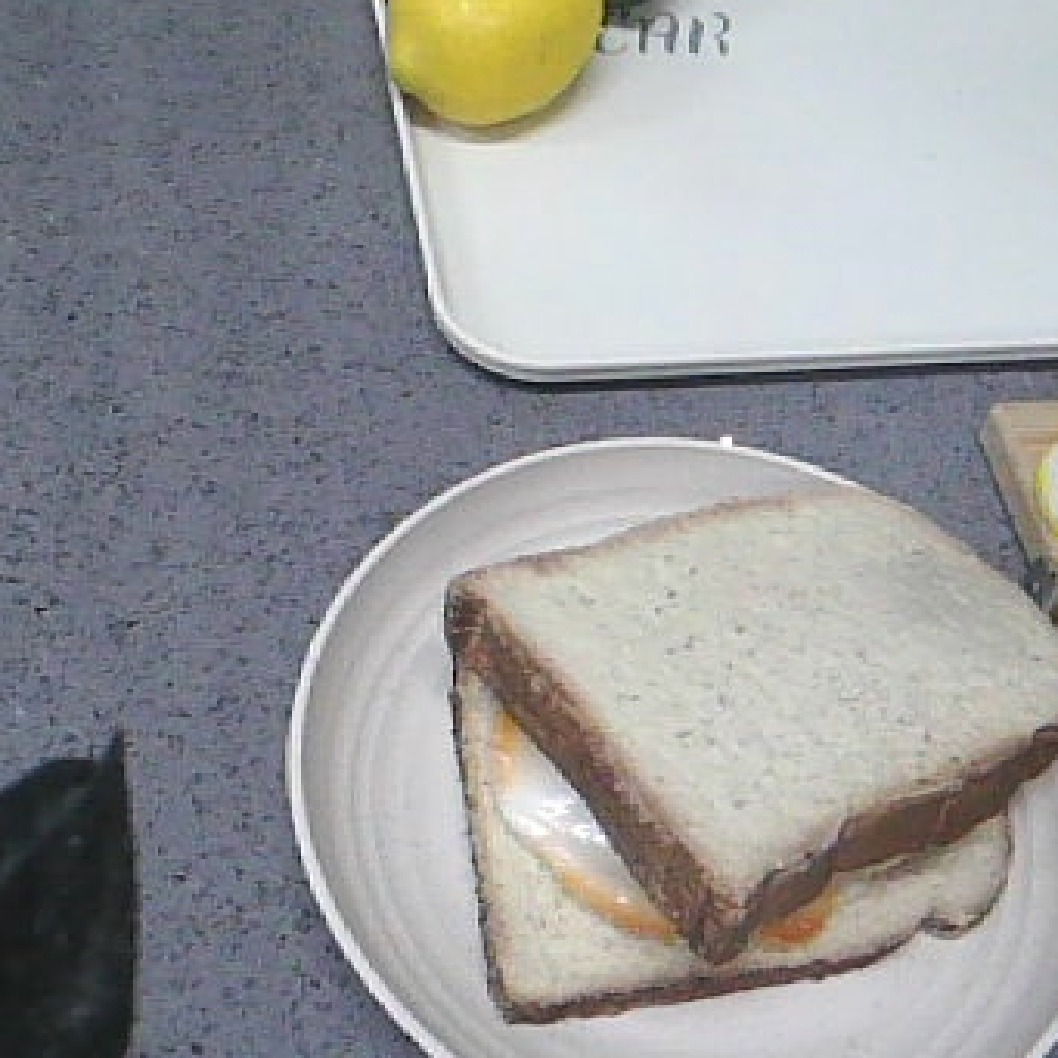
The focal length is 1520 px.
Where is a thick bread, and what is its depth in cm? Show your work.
Position in the image: (786, 693)
Edges: (656, 521), (922, 848)
Apparent span = √((922 − 656)² + (848 − 521)²) = 422 px
Physical span ≈ 10.2 cm
Depth = focal length × physical span / apparent span = 1520 × 10.2 / 422 = 36.7 cm
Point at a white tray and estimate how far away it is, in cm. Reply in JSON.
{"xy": [870, 144], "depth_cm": 58.1}
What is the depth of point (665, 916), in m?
0.34
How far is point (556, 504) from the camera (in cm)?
42.0
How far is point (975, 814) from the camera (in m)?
0.36
